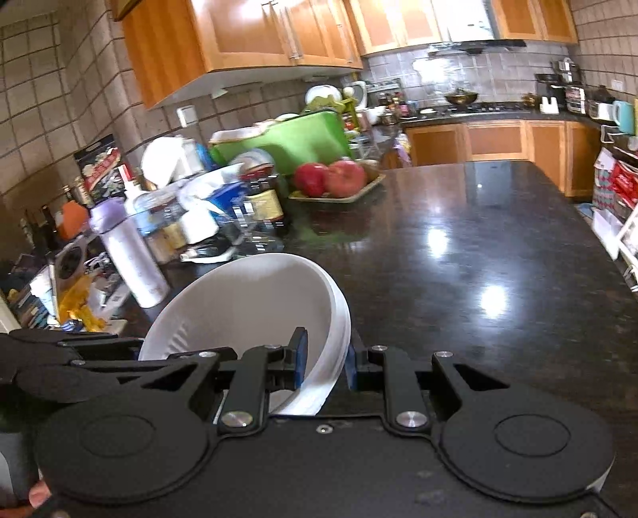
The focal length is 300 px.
Query: Estimate the camera's range to point (416, 138). Round it.
Result: 230cm
Query: What's the camera depth reading for point (197, 126)? Round it.
Result: 107cm
Query: Which is closest to the camera between point (271, 203) and point (325, 287)?
Result: point (325, 287)
